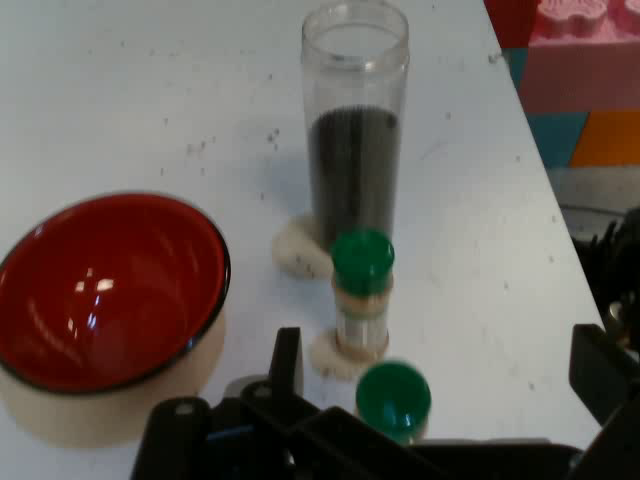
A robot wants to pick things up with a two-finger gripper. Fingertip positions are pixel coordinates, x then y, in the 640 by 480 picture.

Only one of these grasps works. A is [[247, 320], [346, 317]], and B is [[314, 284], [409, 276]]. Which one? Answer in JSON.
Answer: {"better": "B", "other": "finger_hits_object"}

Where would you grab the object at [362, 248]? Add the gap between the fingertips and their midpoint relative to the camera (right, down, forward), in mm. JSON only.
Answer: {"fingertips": [[315, 281], [410, 283]], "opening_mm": 58, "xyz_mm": [26, 26, 369]}

